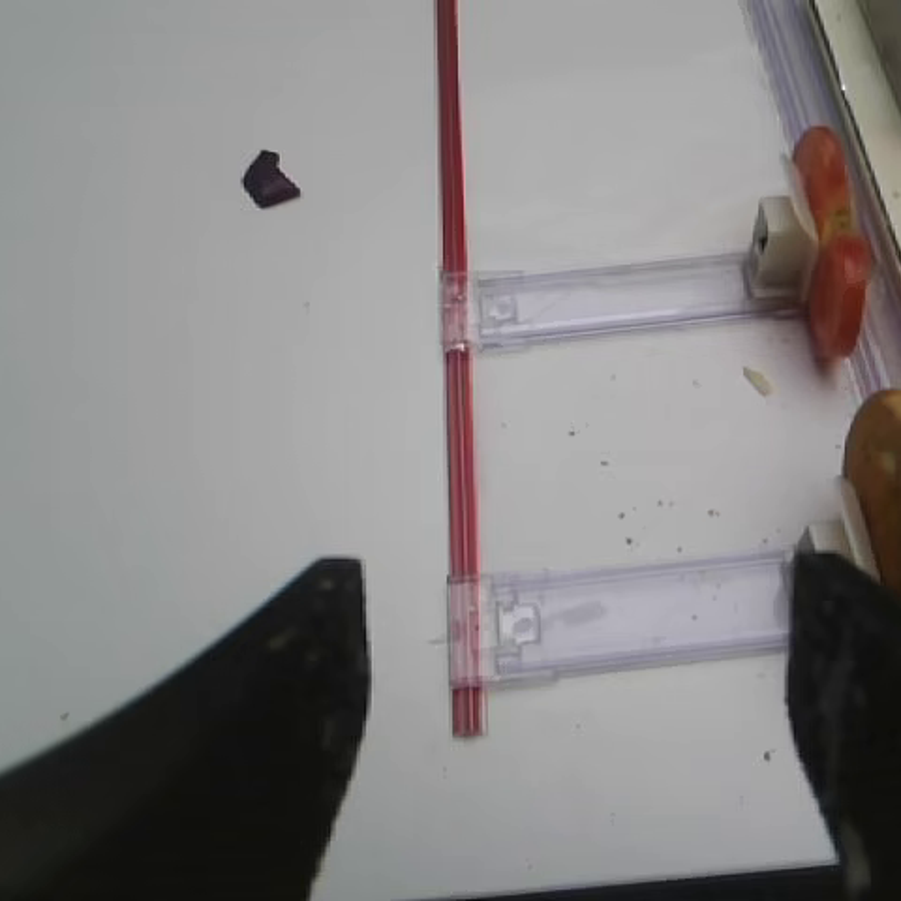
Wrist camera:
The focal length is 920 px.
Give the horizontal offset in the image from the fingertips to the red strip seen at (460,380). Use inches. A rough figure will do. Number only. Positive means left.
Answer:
+2
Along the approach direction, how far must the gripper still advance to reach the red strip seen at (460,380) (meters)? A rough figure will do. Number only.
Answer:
0.26
